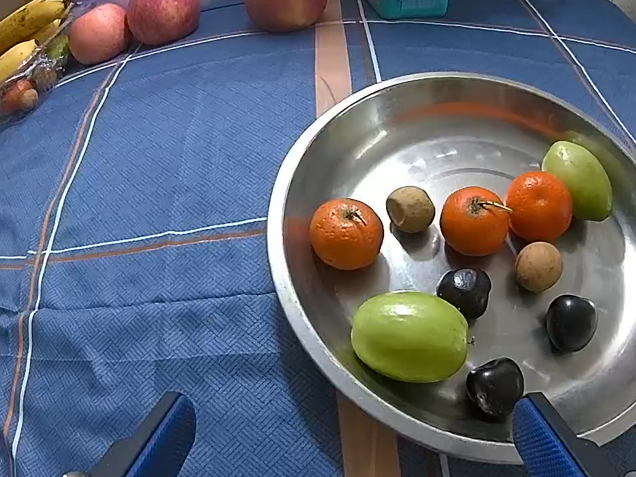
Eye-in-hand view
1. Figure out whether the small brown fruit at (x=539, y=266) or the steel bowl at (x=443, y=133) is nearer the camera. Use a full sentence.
Comparing the steel bowl at (x=443, y=133) with the small brown fruit at (x=539, y=266), the nearer to the camera is the small brown fruit.
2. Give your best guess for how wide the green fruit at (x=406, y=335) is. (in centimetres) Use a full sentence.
The green fruit at (x=406, y=335) has a width of 4.9 centimetres.
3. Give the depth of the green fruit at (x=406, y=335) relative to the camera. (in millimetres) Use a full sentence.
The green fruit at (x=406, y=335) sits 162 millimetres from the camera.
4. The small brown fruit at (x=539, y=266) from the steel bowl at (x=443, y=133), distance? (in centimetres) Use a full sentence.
In the real scene, the small brown fruit at (x=539, y=266) and the steel bowl at (x=443, y=133) are separated by 11.3 centimetres, point to point.
